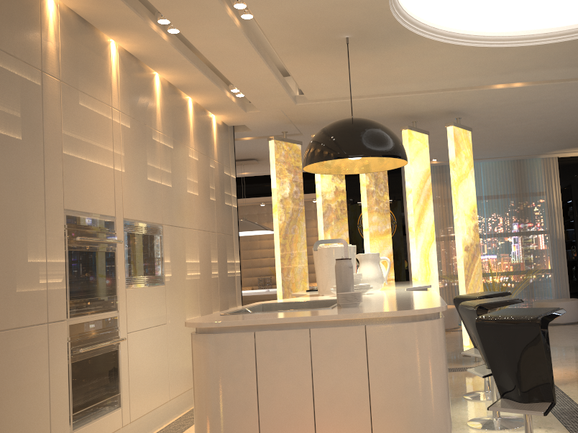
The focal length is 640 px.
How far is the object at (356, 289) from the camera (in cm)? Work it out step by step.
Edge pixels: (330, 290), (373, 288)
Physical size ≈ 26.3 cm
Size in pixels = sqrt((373 - 330)^2 + (290 - 288)^2) = 43 px
Distance = focal length * physical size / size in pixels = 640 * 26.3 / 43 = 391.4 cm
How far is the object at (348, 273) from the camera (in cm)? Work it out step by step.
Edge pixels: (350, 258), (347, 291)
Physical size ≈ 15.4 cm
Size in pixels = sqrt((350 - 347)^2 + (291 - 258)^2) = 33 px
Distance = focal length * physical size / size in pixels = 640 * 15.4 / 33 = 298.7 cm
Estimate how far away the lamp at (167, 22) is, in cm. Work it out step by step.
Edge pixels: (156, 13), (178, 34)
Physical size ≈ 19.2 cm
Size in pixels = sqrt((178 - 156)^2 + (34 - 13)^2) = 30 px
Distance = focal length * physical size / size in pixels = 640 * 19.2 / 30 = 409.6 cm
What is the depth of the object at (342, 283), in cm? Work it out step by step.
Edge pixels: (338, 258), (340, 304)
Physical size ≈ 20.2 cm
Size in pixels = sqrt((340 - 338)^2 + (304 - 258)^2) = 46 px
Distance = focal length * physical size / size in pixels = 640 * 20.2 / 46 = 281.0 cm
